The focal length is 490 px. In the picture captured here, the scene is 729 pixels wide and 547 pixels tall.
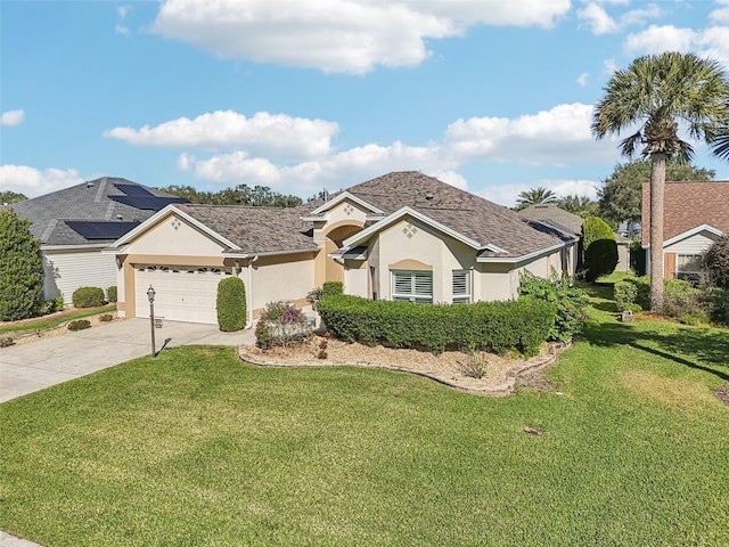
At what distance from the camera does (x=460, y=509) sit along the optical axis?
6.61 meters

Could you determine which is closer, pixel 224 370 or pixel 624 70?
pixel 224 370

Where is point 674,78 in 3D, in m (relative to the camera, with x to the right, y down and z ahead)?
(11.46, -7.22, 18.00)

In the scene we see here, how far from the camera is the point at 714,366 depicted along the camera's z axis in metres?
13.2

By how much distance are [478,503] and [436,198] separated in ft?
63.3

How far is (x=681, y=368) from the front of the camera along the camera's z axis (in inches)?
514

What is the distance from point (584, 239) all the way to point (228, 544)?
31279mm

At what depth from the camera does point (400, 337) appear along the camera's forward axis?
558 inches

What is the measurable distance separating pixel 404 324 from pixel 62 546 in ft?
31.6

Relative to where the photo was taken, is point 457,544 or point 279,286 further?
point 279,286

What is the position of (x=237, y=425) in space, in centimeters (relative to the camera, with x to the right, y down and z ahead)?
(-249, 299, 957)

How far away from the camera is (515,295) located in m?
15.9

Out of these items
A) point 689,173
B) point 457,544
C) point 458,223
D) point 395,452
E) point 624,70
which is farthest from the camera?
point 689,173

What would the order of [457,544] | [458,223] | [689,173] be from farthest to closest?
[689,173]
[458,223]
[457,544]

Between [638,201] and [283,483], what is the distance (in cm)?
6120

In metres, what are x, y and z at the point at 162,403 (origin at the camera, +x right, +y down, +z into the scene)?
(-4.52, 2.91, 10.89)

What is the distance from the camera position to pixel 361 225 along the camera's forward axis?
22.1m

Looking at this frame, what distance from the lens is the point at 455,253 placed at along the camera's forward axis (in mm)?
15211

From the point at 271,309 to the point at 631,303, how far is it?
15830mm

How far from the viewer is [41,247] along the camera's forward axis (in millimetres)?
22719

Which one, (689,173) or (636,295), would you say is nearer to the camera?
(636,295)

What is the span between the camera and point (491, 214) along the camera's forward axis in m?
22.5

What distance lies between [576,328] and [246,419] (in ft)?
35.9
